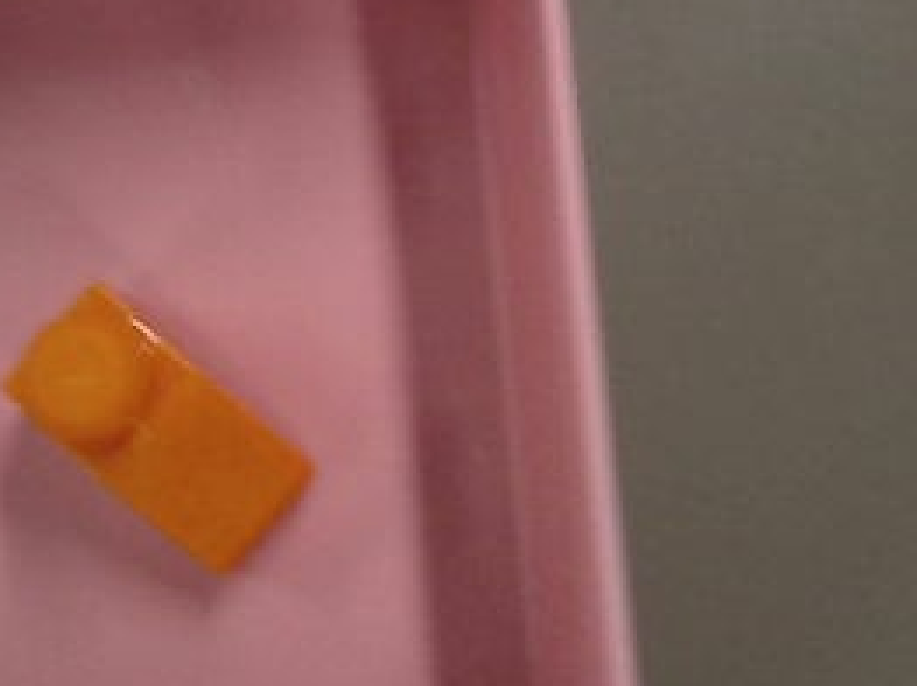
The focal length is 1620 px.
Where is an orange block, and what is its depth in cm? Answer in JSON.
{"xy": [103, 383], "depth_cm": 32.7}
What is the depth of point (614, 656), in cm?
27.0
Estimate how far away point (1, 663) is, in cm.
37.2
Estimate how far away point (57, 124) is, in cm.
39.6
